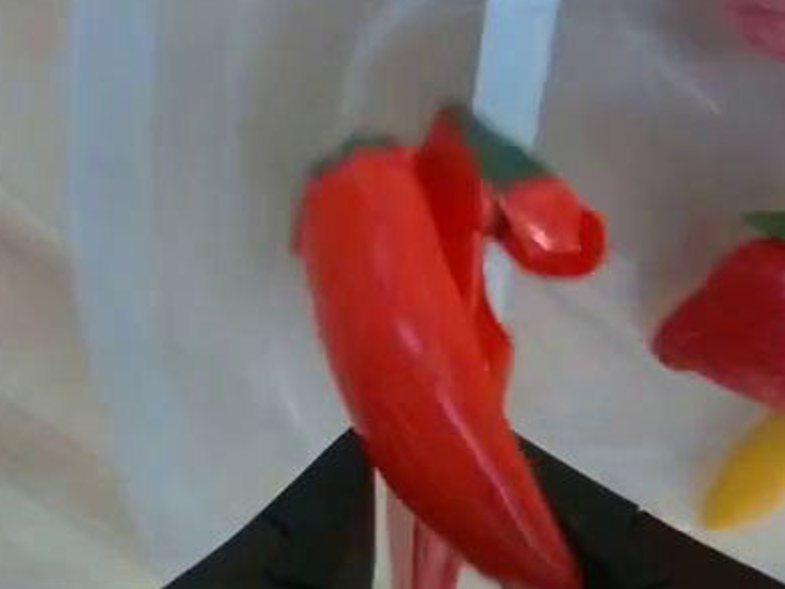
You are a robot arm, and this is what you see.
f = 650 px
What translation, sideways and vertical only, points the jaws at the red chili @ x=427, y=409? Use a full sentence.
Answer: You point straight at the red chili @ x=427, y=409 after moving 0.5 centimetres to the left and 2.2 centimetres up.
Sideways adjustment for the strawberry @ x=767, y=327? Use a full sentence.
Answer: The lateral shift required before the jaws line up with the strawberry @ x=767, y=327 is 5.7 centimetres to the right.
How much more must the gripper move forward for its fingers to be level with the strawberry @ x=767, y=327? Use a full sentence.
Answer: Moving straight along its axis, the tool tip reaches the level of the strawberry @ x=767, y=327 after 1.1 centimetres.
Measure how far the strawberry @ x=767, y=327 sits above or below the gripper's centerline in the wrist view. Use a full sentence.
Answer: In the gripper's frame, the strawberry @ x=767, y=327 sits relative to its pointing line, up or down, at 1.9 centimetres up.
